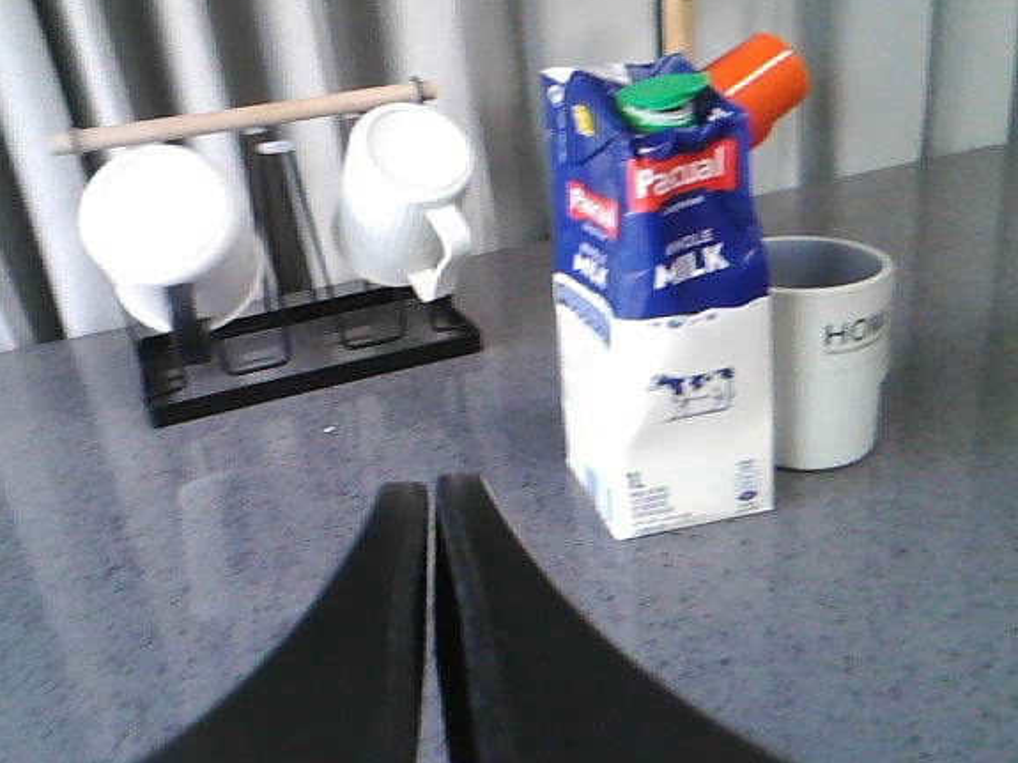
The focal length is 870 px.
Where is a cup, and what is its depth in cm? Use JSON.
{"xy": [811, 349], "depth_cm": 39.2}
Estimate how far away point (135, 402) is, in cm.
57.5
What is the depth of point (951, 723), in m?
0.29
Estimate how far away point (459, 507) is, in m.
0.10
